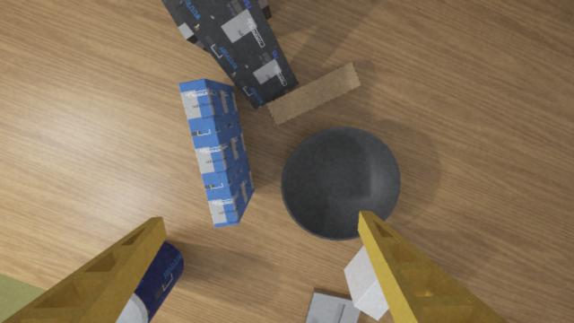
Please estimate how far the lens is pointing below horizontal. 78°.
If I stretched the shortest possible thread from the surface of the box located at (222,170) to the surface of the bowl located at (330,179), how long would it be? 1.6 inches.
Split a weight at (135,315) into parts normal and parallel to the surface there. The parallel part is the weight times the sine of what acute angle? 1°.
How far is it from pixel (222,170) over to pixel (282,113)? 4.7 inches.
